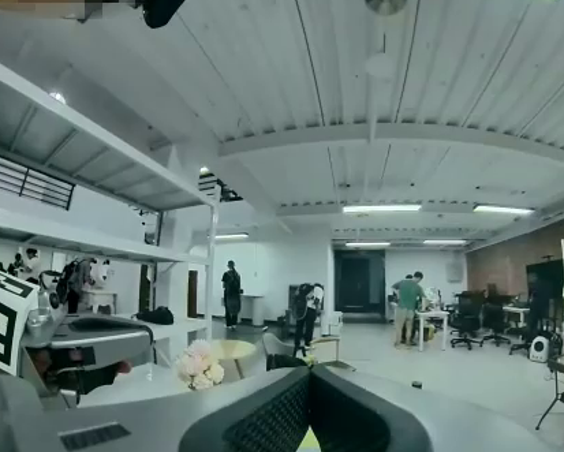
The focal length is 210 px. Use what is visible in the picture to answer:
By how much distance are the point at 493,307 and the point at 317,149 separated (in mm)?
5012

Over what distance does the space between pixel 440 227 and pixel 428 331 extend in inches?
101.05

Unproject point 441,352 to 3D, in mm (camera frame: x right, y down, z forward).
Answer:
(2895, 2223, 2627)

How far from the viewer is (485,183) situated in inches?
94.68

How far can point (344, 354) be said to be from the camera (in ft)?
10.21

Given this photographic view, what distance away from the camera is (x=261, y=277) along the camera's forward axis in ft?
16.40

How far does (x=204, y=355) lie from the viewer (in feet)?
1.46

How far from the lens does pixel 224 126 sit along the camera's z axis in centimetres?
222.2

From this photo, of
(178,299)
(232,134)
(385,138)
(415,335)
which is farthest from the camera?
(415,335)

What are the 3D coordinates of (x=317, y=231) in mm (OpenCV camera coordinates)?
(838, 119, 4886)

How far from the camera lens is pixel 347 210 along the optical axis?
10.146 ft

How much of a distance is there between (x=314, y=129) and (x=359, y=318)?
5018 millimetres

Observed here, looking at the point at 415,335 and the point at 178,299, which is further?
the point at 415,335

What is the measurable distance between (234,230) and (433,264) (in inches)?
206.65

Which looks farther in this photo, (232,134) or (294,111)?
(232,134)

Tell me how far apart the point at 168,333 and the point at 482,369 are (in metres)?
3.85

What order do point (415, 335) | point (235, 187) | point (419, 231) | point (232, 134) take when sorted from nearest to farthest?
point (232, 134) → point (235, 187) → point (415, 335) → point (419, 231)

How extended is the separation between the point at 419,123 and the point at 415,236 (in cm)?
352.4

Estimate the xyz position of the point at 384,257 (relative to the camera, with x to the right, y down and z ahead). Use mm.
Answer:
(2619, 748, 4861)

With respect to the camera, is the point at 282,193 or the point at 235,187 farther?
the point at 282,193

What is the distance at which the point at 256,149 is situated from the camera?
2280 millimetres

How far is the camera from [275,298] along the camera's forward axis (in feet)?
15.63

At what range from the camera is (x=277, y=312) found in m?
4.65
